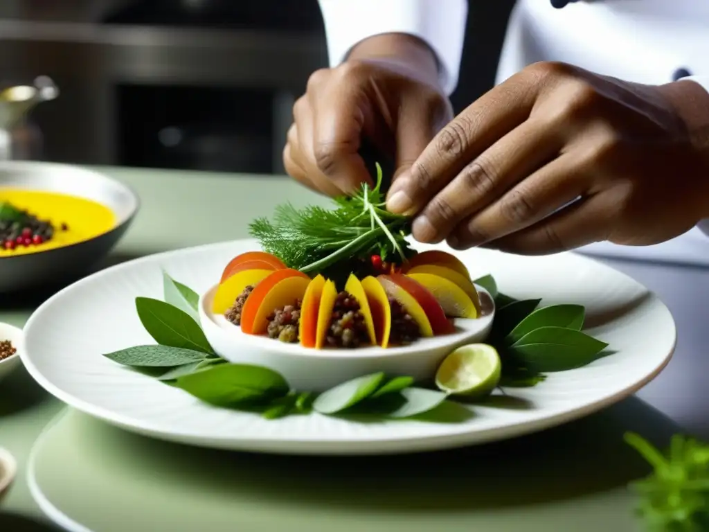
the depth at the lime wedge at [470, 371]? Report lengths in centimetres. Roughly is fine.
67 centimetres

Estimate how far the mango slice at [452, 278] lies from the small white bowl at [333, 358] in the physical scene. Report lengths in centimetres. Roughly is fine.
10 centimetres

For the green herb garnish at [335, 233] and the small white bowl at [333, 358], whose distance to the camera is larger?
the green herb garnish

